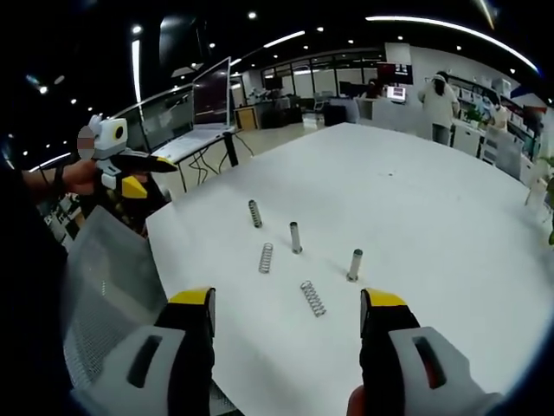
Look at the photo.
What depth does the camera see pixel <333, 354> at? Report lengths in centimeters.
~15.9 centimeters.
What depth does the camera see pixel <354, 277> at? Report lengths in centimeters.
~23.2 centimeters.
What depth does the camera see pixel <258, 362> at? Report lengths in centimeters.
~16.2 centimeters.
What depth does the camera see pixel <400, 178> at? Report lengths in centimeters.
~43.0 centimeters.
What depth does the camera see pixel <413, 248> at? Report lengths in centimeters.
~25.3 centimeters.
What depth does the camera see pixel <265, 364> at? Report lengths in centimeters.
~16.0 centimeters.
